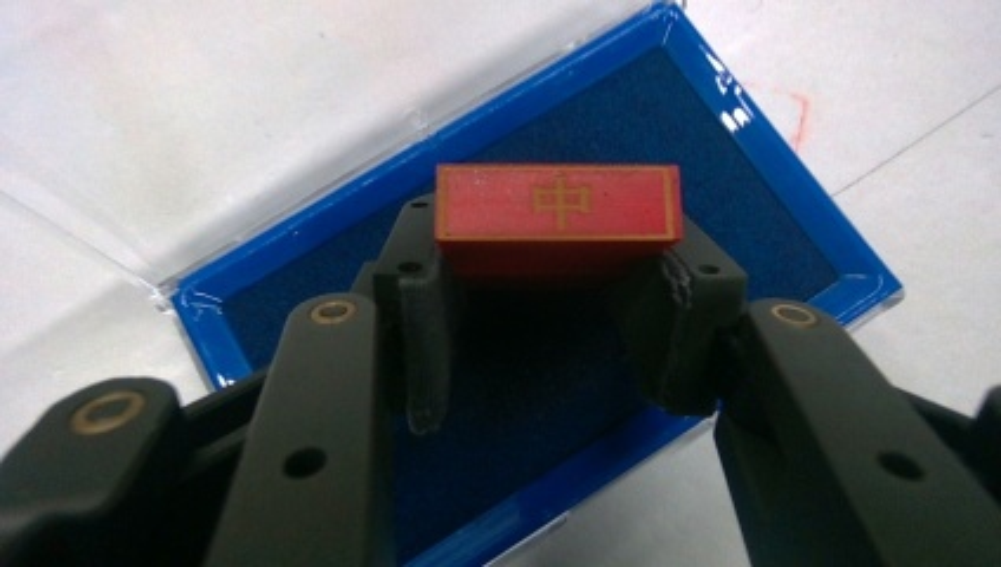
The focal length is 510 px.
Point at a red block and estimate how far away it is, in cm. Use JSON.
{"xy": [537, 223], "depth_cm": 7.6}
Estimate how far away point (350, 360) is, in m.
0.065
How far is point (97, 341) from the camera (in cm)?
12.5
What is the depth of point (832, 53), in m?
0.133
